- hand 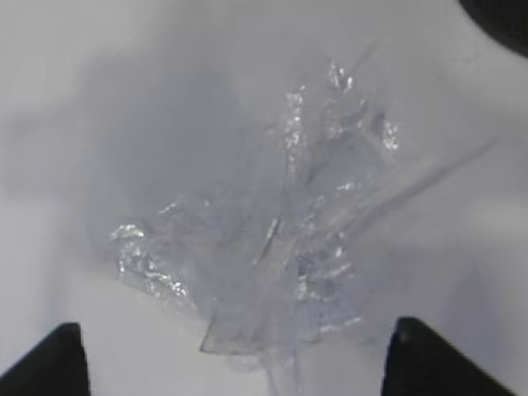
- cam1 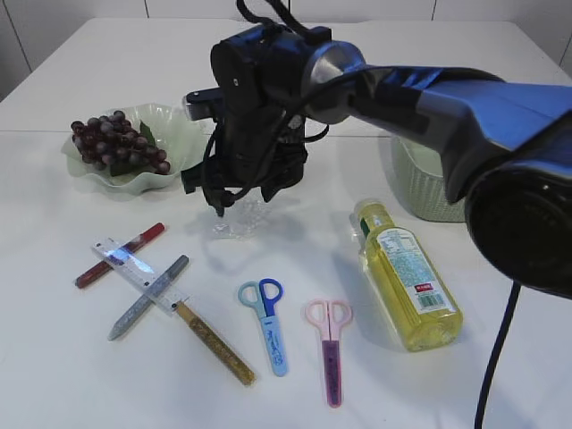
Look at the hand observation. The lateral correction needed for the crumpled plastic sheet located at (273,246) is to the right.
